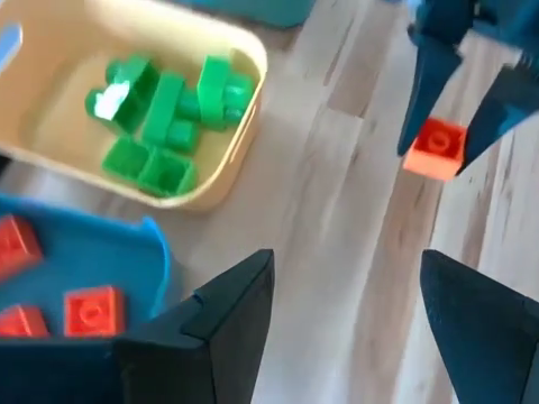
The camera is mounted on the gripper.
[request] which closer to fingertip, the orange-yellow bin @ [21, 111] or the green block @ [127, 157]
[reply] the green block
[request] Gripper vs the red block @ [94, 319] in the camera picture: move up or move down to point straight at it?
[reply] down
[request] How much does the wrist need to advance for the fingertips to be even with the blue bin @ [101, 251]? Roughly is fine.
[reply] 16 cm
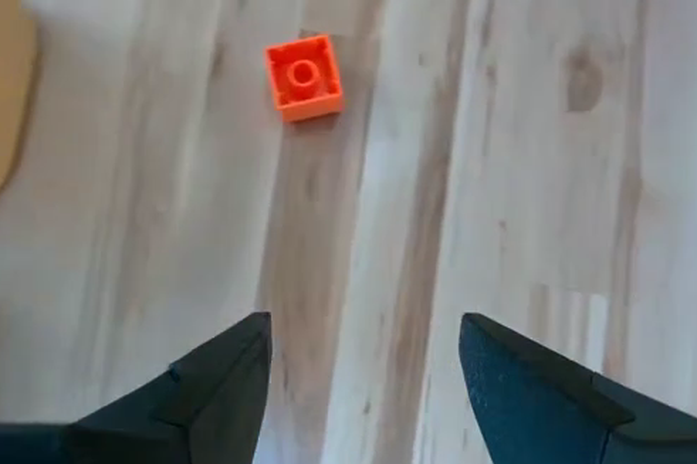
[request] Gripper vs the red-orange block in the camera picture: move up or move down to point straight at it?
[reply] up
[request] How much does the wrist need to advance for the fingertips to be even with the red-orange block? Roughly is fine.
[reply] 15 cm
